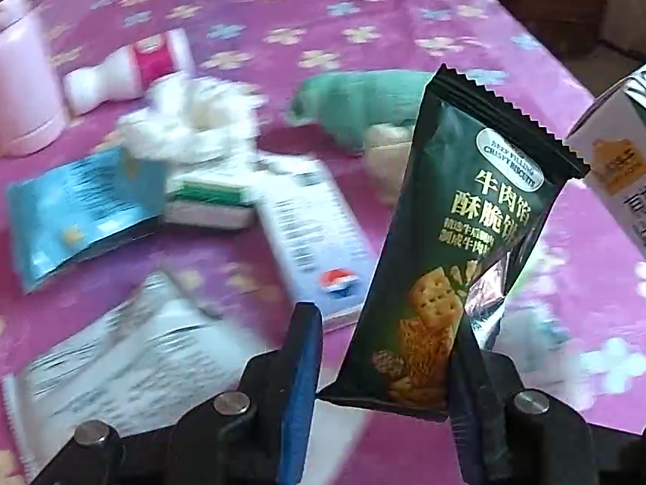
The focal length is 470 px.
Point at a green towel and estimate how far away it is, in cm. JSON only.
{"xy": [343, 102], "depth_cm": 30.1}
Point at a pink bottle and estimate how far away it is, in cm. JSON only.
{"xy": [7, 48], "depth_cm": 24.7}
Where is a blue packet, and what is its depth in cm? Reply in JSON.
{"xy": [70, 215], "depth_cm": 21.8}
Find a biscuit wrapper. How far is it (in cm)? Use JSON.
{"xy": [486, 178], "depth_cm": 11.2}
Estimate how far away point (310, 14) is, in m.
0.51
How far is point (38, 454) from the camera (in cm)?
14.9
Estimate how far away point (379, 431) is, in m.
0.20
